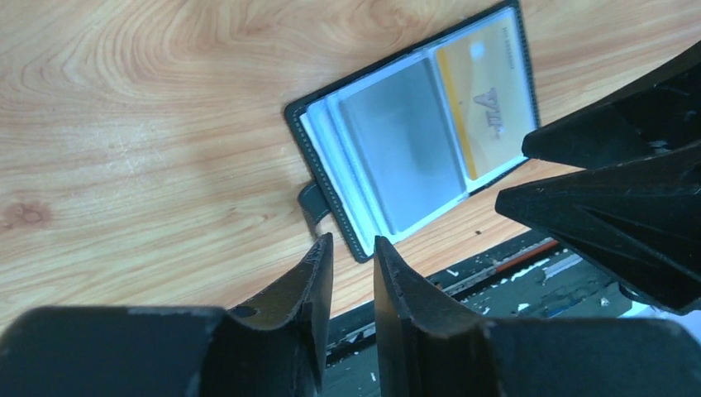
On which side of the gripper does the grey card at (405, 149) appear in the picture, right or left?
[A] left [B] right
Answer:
B
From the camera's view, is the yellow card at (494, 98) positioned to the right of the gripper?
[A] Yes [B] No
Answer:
A
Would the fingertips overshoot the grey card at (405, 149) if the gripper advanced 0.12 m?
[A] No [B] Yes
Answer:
B
